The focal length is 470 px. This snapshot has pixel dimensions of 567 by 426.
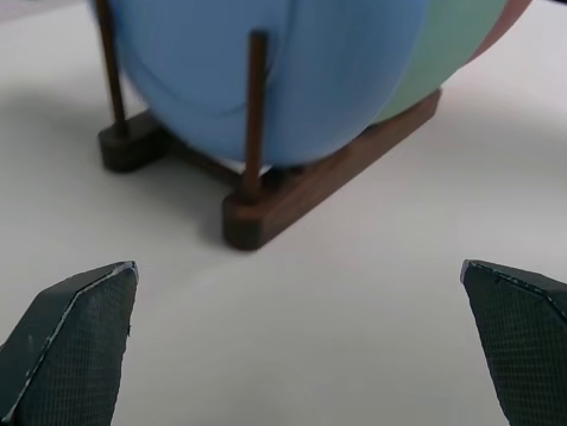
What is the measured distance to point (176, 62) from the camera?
21.2 cm

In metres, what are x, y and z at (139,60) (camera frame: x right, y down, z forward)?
(-0.070, -0.075, 0.229)

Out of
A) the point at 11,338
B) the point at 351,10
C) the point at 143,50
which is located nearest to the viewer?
the point at 11,338

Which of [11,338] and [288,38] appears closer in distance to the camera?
[11,338]

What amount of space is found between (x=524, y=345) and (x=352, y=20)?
0.389 ft

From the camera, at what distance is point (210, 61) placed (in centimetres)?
19.8

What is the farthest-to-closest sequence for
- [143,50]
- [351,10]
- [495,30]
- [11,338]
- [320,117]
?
1. [495,30]
2. [143,50]
3. [320,117]
4. [351,10]
5. [11,338]

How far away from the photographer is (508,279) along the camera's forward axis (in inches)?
3.41

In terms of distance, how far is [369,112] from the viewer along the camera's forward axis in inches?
7.51

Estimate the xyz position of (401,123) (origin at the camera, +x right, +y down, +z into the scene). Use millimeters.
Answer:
(75, -57, 307)

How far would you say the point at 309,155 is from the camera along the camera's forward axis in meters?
0.212

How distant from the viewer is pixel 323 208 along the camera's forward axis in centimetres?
25.4

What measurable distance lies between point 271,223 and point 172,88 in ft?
0.260

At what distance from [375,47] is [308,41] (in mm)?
23

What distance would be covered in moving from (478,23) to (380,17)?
0.097 meters

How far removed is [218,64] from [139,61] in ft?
0.185

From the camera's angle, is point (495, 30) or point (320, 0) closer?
point (320, 0)

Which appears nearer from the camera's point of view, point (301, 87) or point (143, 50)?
point (301, 87)

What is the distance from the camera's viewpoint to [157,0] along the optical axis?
0.201 meters

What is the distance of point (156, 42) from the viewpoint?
21.4cm

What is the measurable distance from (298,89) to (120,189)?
123mm

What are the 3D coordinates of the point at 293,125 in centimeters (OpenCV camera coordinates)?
(0.4, -3.6, 19.5)

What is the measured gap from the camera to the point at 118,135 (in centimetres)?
26.0
